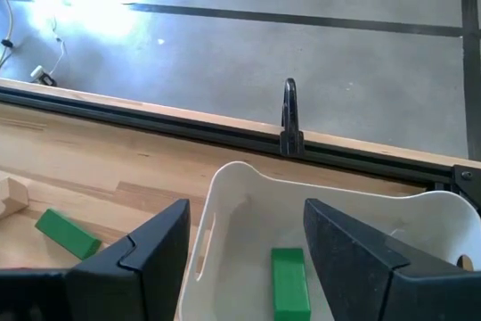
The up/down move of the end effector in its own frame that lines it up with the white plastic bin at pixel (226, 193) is 7 cm down.
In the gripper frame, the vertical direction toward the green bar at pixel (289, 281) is down.
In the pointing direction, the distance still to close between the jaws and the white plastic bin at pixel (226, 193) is 15 cm.
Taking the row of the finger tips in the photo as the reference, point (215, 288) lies below it.
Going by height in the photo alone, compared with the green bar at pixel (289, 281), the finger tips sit higher.
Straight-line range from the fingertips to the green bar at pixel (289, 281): 18 cm.
